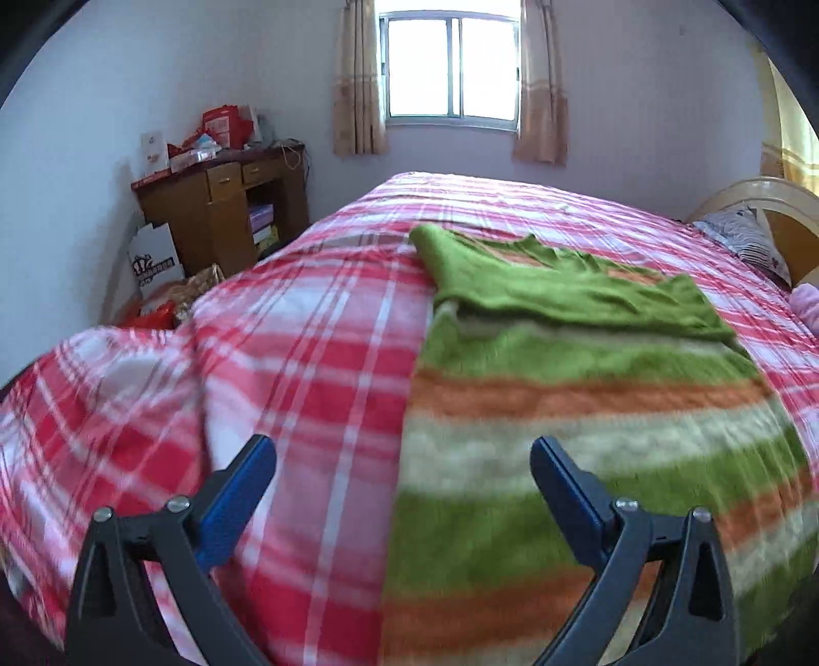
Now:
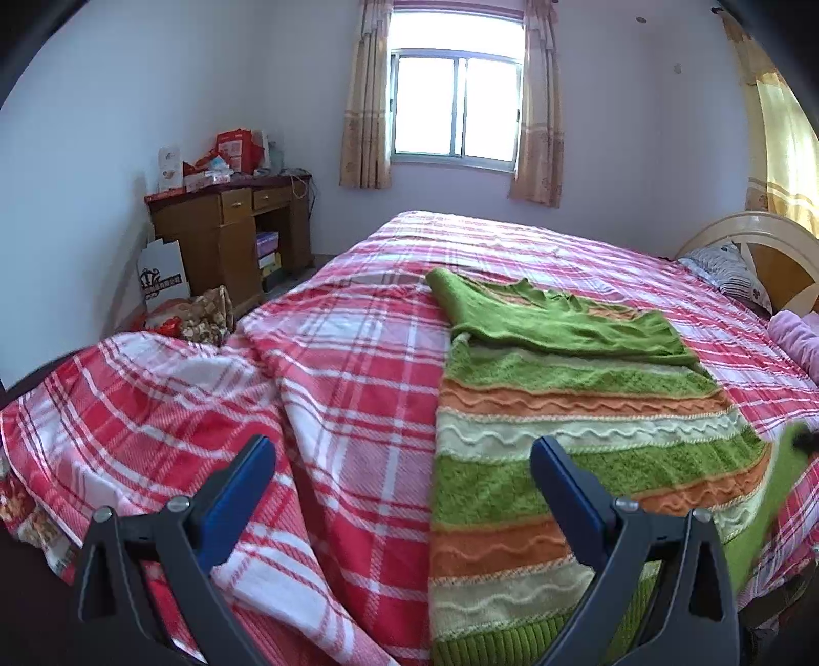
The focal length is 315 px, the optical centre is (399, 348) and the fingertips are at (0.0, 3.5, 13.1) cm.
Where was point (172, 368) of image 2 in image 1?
[105, 371]
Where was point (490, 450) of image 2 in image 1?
[478, 473]
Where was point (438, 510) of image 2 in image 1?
[398, 559]
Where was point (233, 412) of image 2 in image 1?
[151, 425]
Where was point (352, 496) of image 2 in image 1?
[283, 541]
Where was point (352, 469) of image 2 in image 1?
[284, 502]
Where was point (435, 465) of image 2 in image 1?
[396, 498]
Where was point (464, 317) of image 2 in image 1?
[452, 282]
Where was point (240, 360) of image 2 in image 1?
[173, 356]
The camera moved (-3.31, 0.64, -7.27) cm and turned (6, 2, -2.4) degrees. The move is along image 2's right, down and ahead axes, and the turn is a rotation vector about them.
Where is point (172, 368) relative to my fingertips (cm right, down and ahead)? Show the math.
Same point in image 1: (105, 371)
Lens distortion: too large to triangulate
Depth: about 22.9 cm
Right of the camera: about -20.4 cm
Down from the camera: about 1.8 cm
From the fingertips = (right, down, depth) - fingertips = (-20.4, 1.8, 22.9) - (0.0, 3.5, 13.1) = (-20.4, -1.7, 9.8) cm
If I closed now, would that point be between the fingertips? no
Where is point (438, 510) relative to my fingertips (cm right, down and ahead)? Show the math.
Same point in image 1: (398, 559)
Lens distortion: too large to triangulate
Depth: about 17.0 cm
Right of the camera: about 2.3 cm
Down from the camera: about 9.6 cm
From the fingertips = (right, down, depth) - fingertips = (2.3, 9.6, 17.0) - (0.0, 3.5, 13.1) = (2.3, 6.1, 3.9) cm
If I closed now, would that point be between the fingertips? no
